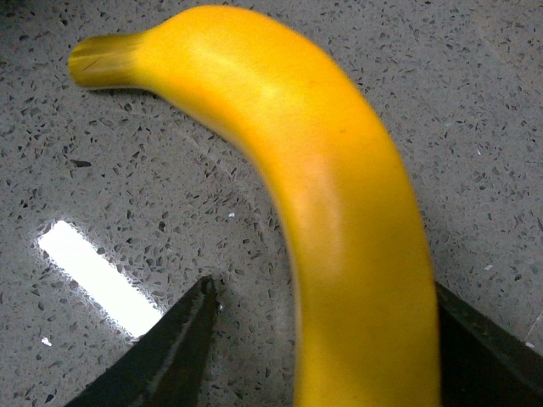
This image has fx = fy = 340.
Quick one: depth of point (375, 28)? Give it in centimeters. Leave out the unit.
13.8
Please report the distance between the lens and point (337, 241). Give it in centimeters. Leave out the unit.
7.9
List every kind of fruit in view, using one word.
banana
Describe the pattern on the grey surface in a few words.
Small dark and light speckles
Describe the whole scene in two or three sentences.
A yellow banana, possibly a plastic one, lies on a shiny grey speckled surface. Dark, blurry gripper fingers reach in from the bottom of the view on either side of it. A bright white reflection shows on the surface at the left.
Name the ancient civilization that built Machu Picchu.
The Inca
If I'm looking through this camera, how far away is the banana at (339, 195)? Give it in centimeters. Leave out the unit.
8.0
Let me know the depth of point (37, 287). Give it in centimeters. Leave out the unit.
10.4
